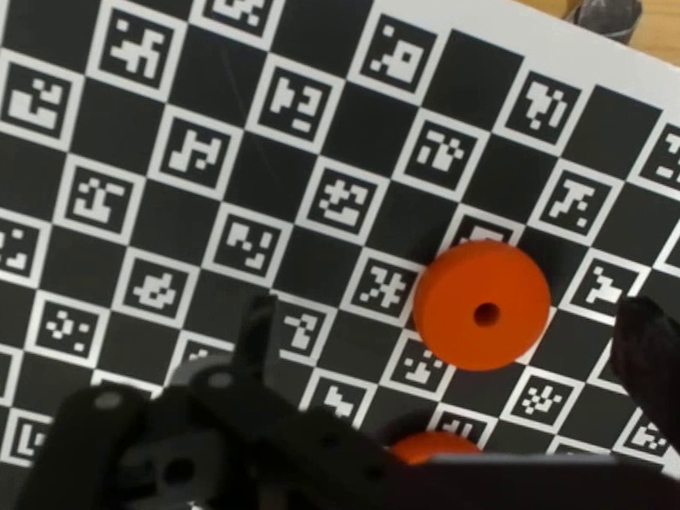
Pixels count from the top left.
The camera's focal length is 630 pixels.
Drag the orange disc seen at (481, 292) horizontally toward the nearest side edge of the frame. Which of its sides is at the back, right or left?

Left

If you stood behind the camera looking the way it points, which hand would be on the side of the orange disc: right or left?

Right

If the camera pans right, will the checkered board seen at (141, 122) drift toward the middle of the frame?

No

